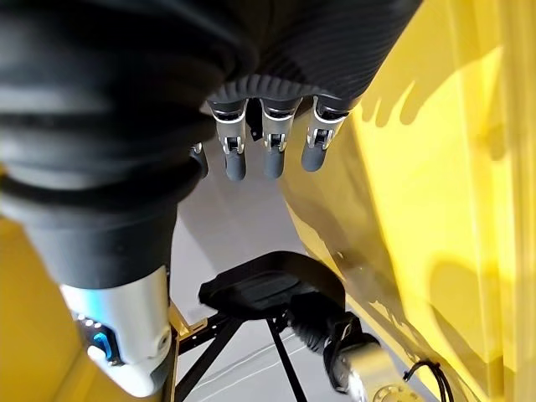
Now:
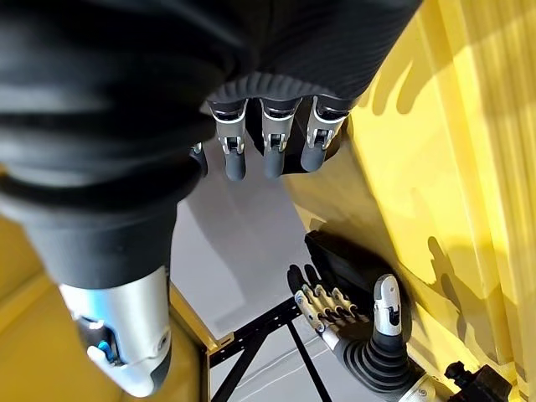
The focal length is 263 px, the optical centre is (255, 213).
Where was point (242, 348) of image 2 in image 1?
[214, 336]
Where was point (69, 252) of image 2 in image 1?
on the gripper
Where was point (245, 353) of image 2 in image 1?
[216, 340]
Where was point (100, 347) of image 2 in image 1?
on the gripper
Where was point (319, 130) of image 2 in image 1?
on the gripper
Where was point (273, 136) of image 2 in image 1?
on the gripper
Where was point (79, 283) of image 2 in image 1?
on the gripper
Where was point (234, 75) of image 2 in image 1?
on the gripper
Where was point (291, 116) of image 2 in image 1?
on the gripper
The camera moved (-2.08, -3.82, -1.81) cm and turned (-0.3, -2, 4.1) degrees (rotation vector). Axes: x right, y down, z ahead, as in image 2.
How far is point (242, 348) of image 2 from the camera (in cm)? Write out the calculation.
Match in image 1: (214, 336)
Lens distortion: small
Corrected for the turn = (214, 336) rotated by (0.3, 2, -4.1) degrees = (232, 336)
Shift in y = 336 - 348 = -12 px
Pixels from centre = 336 - 213 = 123 px
Depth = (focal length * move down - pixels from centre * move ahead) / shift = (263 * (-3.82) - 123 * (-1.81)) / (-12) = (-1004.66 - (-222.63)) / (-12) = -782.03 / (-12) = 65.2 cm
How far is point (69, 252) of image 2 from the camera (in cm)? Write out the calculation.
Match in image 1: it moves with the camera, so can't triangulate
Estimated depth ≈ 5.7 cm
